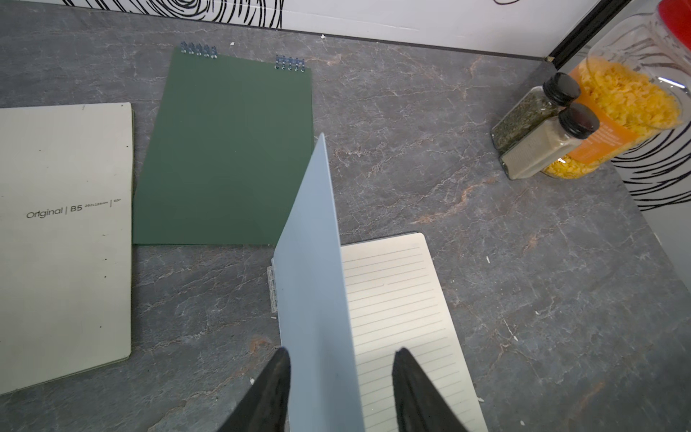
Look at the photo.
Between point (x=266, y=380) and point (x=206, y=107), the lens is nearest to point (x=266, y=380).
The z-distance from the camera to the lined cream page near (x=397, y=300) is 27.5 cm.
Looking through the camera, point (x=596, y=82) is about 30.6 cm away.
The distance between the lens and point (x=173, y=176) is 27.3 cm.
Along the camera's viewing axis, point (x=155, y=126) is 29.1 cm out.
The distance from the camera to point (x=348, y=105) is 36.8 cm.
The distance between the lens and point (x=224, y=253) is 25.7 cm.
